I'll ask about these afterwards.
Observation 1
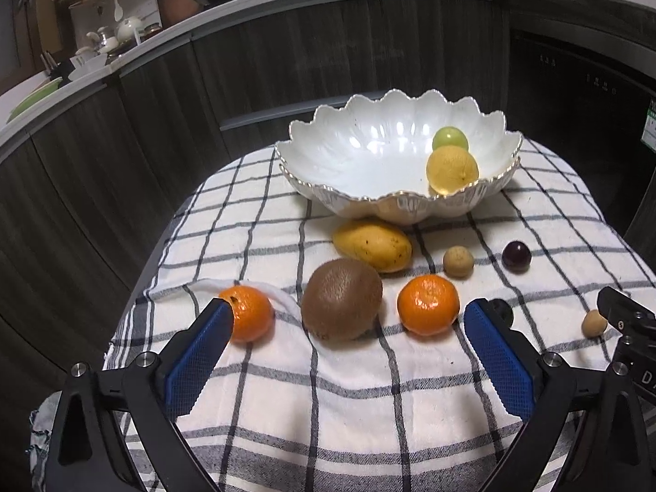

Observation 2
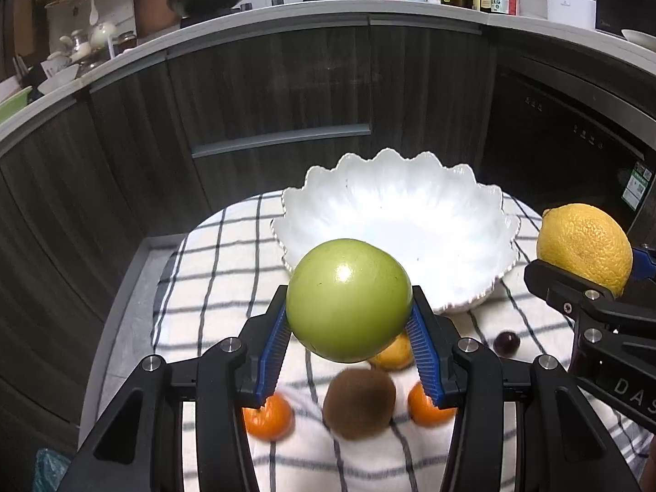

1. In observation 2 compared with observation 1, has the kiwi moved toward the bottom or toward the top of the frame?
toward the bottom
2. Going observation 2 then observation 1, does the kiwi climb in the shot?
yes
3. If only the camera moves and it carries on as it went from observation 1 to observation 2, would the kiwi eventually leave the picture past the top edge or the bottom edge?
the bottom edge
